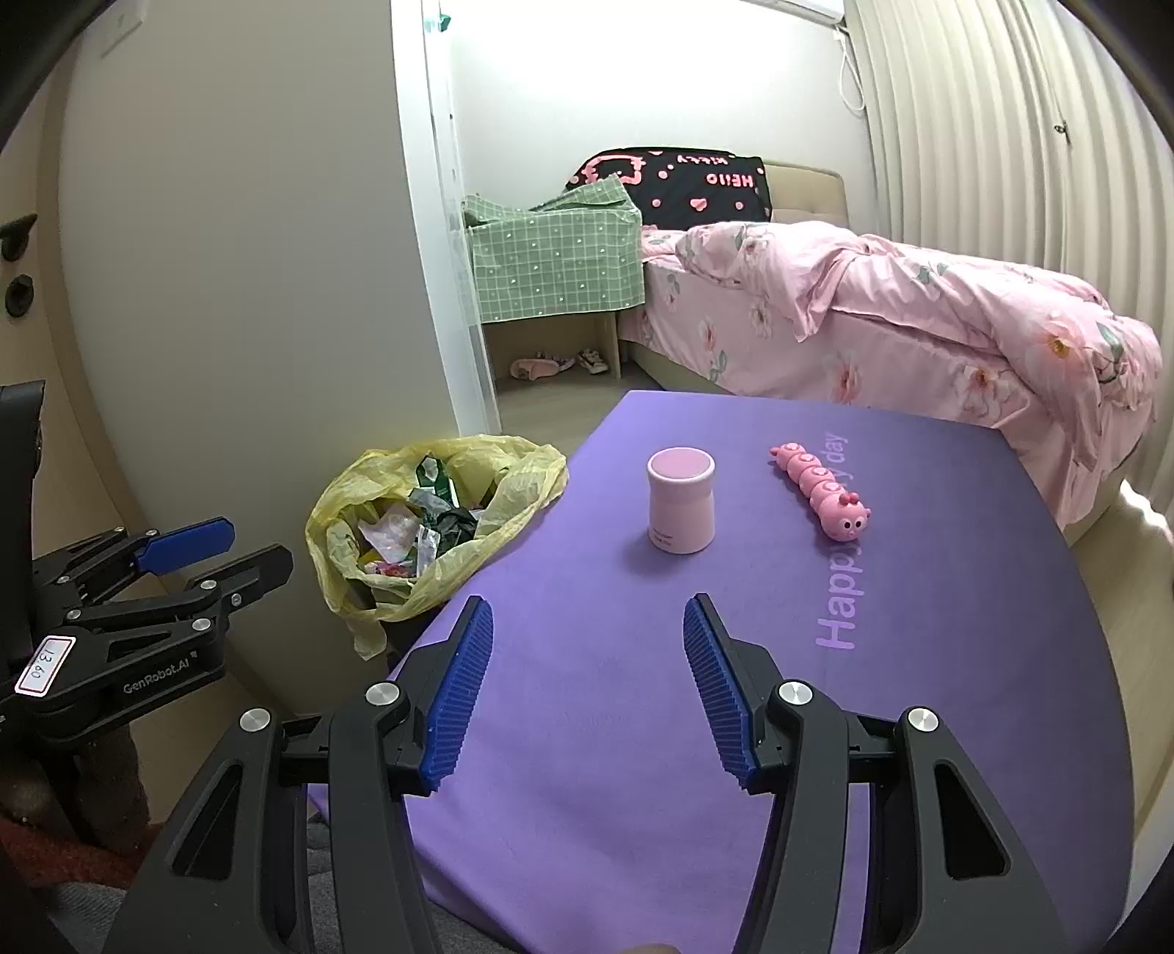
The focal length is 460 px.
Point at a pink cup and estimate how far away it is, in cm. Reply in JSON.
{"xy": [679, 472], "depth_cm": 31.7}
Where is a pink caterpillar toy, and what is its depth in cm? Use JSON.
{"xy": [841, 511], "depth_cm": 30.3}
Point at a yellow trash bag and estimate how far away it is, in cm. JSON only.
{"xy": [527, 472], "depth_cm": 41.8}
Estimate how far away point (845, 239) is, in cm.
73.4
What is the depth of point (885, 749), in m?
0.061
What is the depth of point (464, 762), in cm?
21.9
